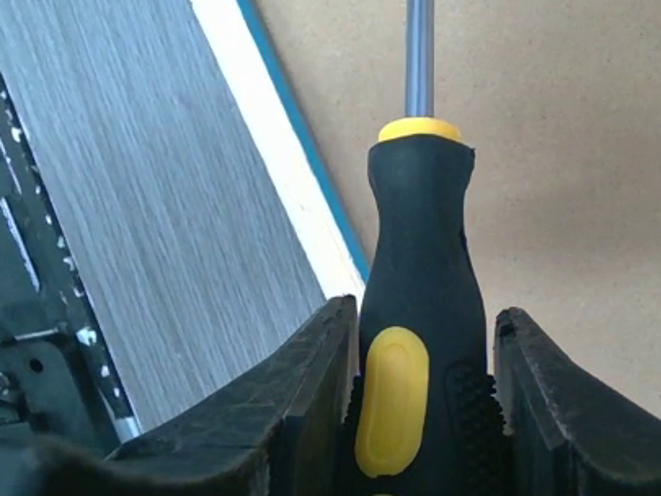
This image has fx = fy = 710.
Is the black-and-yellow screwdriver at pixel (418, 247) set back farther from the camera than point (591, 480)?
yes
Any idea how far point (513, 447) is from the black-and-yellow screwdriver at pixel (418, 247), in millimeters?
38 mm
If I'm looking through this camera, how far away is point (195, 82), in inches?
10.1 in
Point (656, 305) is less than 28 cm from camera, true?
yes
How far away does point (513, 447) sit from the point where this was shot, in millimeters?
113 mm
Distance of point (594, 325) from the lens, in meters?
0.227 m
